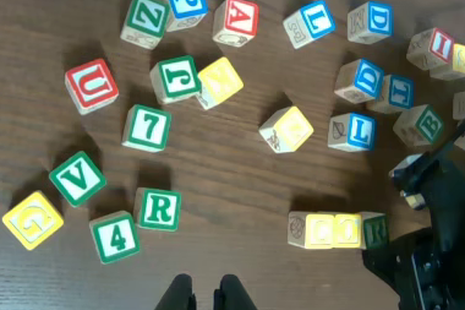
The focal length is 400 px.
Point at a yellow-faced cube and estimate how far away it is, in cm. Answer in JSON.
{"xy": [286, 130], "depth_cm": 34.6}
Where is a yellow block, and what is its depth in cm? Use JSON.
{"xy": [33, 222], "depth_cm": 27.4}
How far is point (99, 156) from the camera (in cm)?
32.2
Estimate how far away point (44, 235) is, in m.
0.276
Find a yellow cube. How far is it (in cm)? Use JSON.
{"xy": [220, 82], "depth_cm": 32.7}
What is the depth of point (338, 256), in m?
0.393
